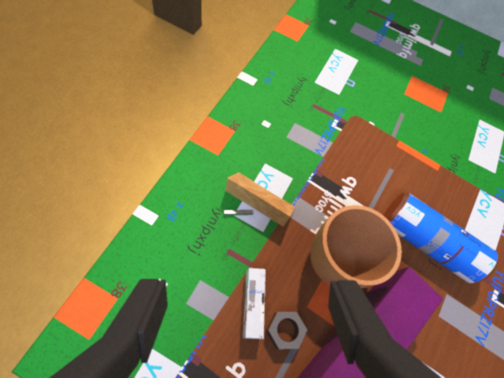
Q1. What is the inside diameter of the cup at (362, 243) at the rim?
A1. Approx. 79mm.

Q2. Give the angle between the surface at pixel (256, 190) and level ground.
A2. Approx. 49 degrees.

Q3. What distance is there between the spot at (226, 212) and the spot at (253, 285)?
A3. Approx. 104mm.

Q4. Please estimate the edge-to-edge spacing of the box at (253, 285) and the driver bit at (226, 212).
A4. Approx. 74mm.

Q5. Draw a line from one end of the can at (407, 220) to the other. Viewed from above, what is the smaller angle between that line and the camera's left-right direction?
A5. Approx. 36 degrees.

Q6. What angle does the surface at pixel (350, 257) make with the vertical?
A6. Approx. 90 degrees.

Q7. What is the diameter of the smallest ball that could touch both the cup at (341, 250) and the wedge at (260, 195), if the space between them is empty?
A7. Approx. 37mm.

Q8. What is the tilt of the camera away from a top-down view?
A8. Approx. 25 degrees.

